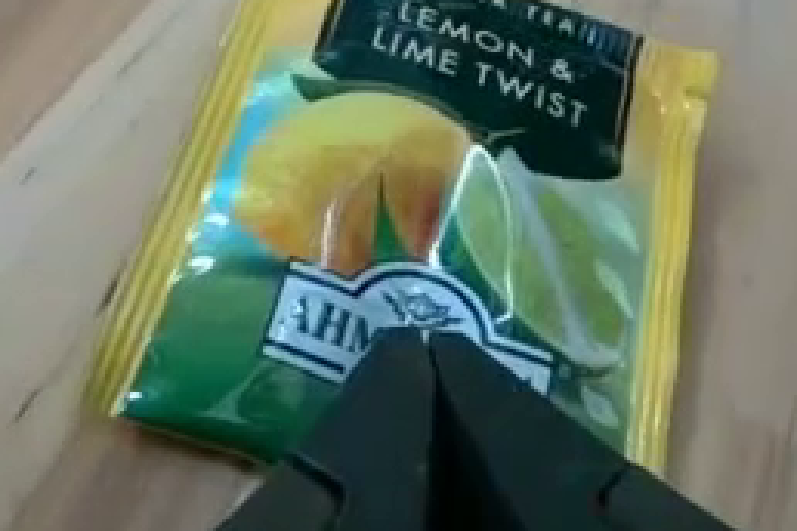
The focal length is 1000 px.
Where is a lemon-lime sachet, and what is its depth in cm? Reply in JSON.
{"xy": [328, 220], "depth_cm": 11.4}
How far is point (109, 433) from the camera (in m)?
0.10
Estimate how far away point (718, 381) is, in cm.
12.3
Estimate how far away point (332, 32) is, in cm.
12.8
